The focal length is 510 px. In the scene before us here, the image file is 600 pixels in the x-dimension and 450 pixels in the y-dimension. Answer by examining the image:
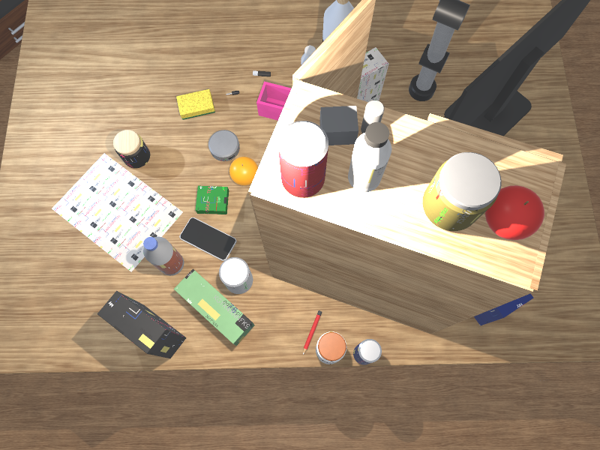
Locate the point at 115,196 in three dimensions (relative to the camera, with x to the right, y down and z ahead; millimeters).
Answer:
(-511, -80, 1429)

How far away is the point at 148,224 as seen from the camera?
1.404m

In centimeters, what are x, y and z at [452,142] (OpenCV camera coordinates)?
(23.7, -12.7, 79.8)

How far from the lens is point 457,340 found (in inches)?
51.52

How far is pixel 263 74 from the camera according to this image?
5.026ft

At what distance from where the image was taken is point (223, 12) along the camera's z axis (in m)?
1.612

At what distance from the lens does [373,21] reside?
1.600m

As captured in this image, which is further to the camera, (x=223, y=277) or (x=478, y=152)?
(x=223, y=277)

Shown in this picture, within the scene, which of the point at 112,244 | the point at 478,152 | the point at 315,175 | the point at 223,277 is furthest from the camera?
the point at 112,244

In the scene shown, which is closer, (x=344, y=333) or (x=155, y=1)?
(x=344, y=333)

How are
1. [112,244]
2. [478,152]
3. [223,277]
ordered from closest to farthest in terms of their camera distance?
[478,152] < [223,277] < [112,244]

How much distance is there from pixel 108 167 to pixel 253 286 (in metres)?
0.541

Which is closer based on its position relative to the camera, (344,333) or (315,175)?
(315,175)

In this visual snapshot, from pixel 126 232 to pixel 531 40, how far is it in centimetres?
110.3

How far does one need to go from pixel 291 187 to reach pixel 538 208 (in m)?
0.339

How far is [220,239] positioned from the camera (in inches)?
54.41

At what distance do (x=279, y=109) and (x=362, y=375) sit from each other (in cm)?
105.7

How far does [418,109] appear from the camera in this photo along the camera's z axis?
4.942 feet

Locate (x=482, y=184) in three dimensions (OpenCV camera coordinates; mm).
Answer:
(237, -53, 668)

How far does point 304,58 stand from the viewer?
56.18 inches

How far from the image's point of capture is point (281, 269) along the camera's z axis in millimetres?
1220

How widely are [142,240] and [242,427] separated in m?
0.879

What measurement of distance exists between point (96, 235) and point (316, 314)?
630 millimetres
